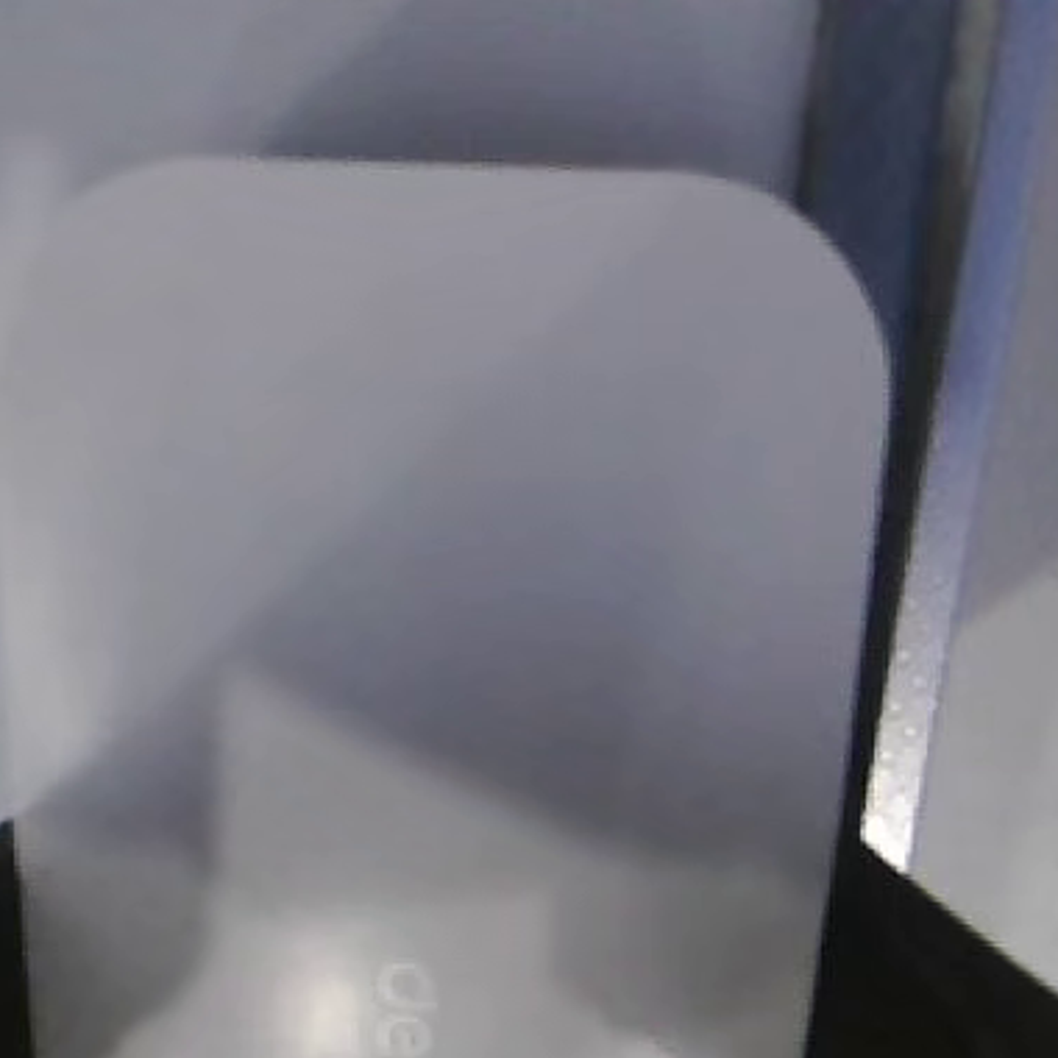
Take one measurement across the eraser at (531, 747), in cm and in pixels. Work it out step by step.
Physical size ≈ 5.4 cm
Opposite edges: (98, 747), (845, 747)
Size in pixels = 845 - 98 = 747 px
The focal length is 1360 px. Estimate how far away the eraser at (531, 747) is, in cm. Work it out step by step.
Depth = focal length × physical size / size in pixels = 1360 × 5.4 / 747 = 9.8 cm
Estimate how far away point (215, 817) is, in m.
0.100
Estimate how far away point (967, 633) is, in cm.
13.5
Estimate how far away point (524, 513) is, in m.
0.094
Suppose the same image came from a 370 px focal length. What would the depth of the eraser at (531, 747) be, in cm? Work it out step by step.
Depth = focal length × physical size / size in pixels = 370 × 5.4 / 747 = 2.7 cm
